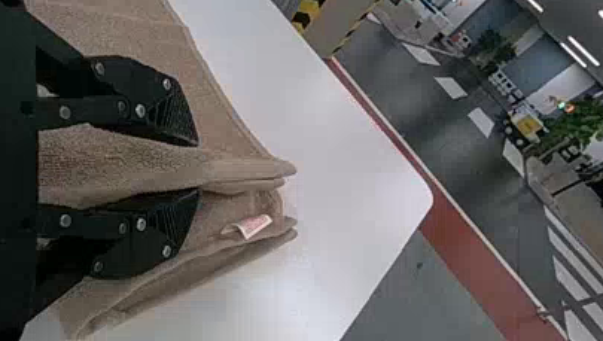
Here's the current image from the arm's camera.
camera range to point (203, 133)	0.28 m.
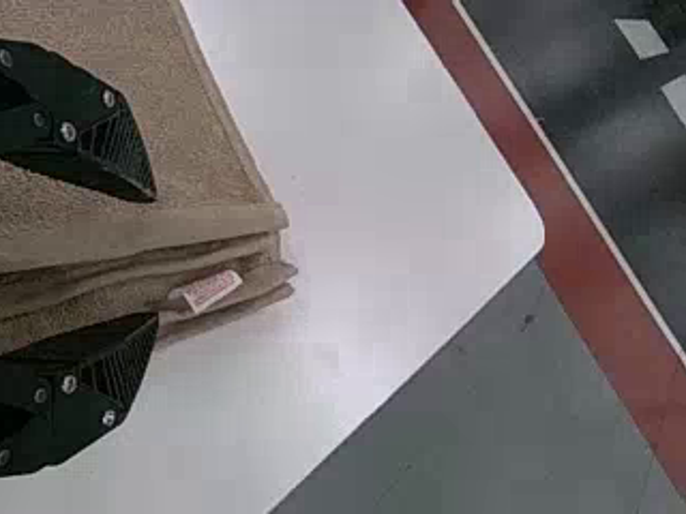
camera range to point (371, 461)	1.24 m.
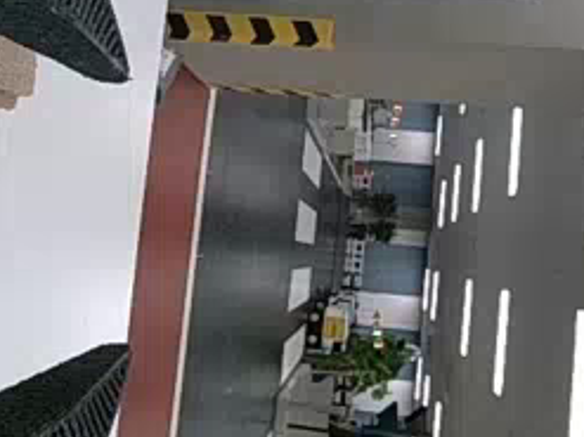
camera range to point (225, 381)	4.14 m.
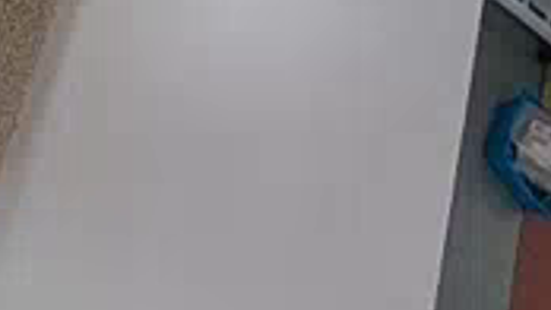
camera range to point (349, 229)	0.35 m.
